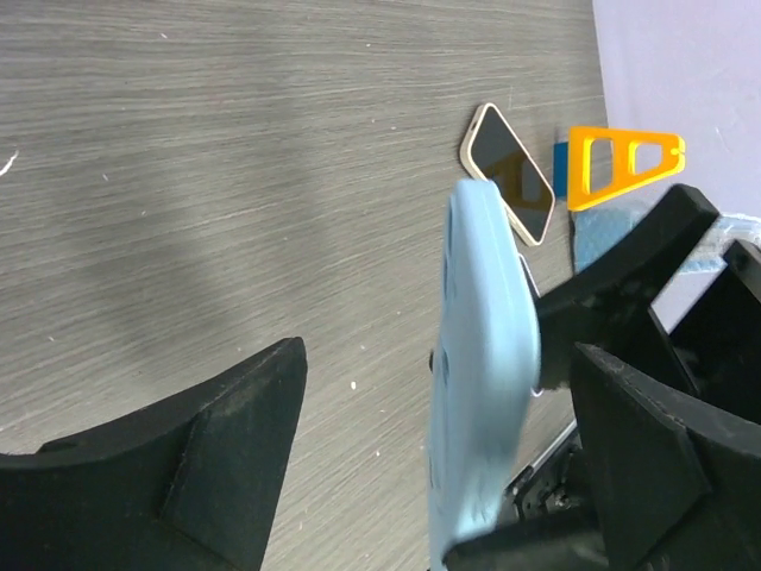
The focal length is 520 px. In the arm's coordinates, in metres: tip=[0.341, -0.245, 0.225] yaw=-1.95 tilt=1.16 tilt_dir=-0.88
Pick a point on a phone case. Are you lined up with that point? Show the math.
Phone case: pixel (488, 332)
Spot straight below the gripper: (433, 350)
Error right in the picture ≈ -0.024 m, ignoring height (the point only appears right of the landing spot because of the viewpoint)
Error up in the picture ≈ 0.007 m
Picture right, in the arm's axes = (cos(yaw), sin(yaw)) = (cos(-1.95), sin(-1.95)) = (-0.370, -0.929)
Picture up, in the arm's axes = (-sin(yaw), cos(yaw)) = (0.929, -0.370)
Move = error right × picture right + error up × picture up = -0.024 × (-0.370, -0.929) + 0.007 × (0.929, -0.370) = (0.015, 0.020) m
Target = tip + move = (0.341, -0.245) + (0.015, 0.020) = (0.356, -0.225) m
Distance to move = √(0.015² + 0.020²) = 0.025 m
Lined up (within 0.02 m)? 0.025 ≥ 0.02, so no
